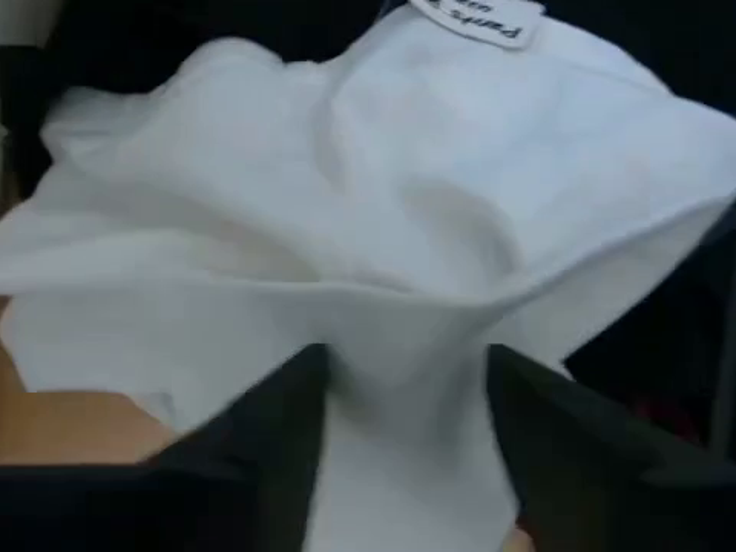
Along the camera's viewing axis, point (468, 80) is 131 mm out.
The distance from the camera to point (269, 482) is 62 mm.
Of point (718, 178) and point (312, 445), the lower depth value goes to point (312, 445).
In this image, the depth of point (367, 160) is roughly 127 mm.
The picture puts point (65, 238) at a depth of 135 mm.
